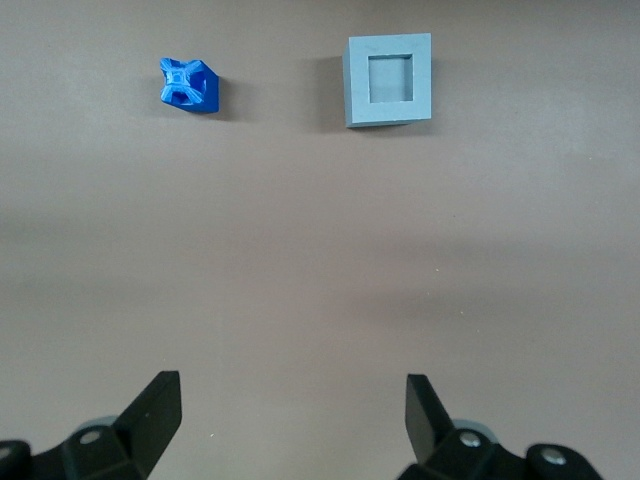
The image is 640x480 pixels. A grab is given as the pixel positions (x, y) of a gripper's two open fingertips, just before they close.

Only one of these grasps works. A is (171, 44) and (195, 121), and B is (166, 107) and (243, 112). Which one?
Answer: A

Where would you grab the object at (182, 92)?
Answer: [[154, 95], [218, 72]]

